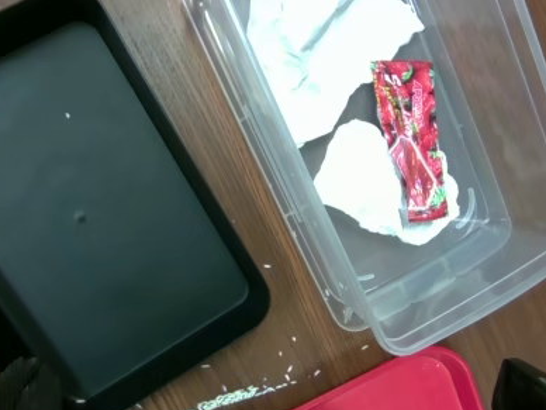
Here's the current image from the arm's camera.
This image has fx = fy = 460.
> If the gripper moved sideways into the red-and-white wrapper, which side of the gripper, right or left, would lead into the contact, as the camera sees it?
Right.
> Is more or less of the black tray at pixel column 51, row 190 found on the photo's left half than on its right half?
More.
